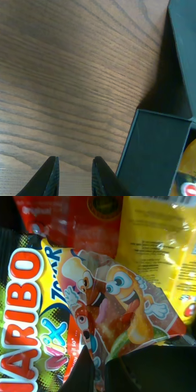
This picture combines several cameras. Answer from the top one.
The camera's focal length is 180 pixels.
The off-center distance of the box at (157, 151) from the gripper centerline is 0.106 metres right.
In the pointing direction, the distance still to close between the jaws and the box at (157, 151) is 0.109 metres.
